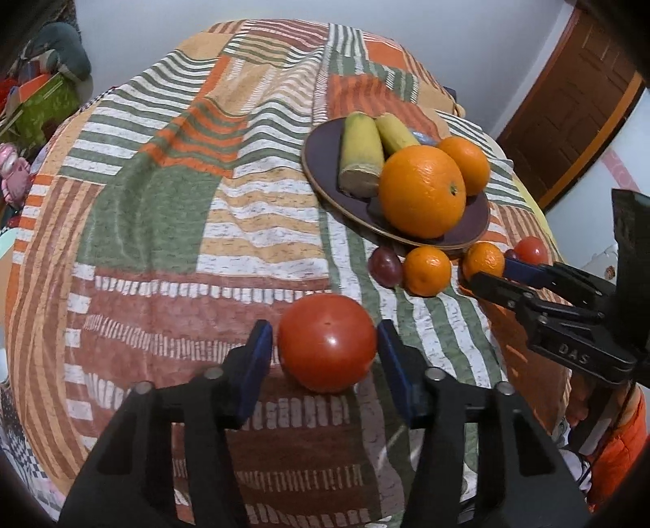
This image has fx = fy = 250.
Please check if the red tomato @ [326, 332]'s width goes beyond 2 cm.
yes
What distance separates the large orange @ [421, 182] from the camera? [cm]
13.8 cm
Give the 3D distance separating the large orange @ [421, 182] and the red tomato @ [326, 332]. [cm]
10.3 cm
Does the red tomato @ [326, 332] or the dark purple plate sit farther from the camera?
the dark purple plate
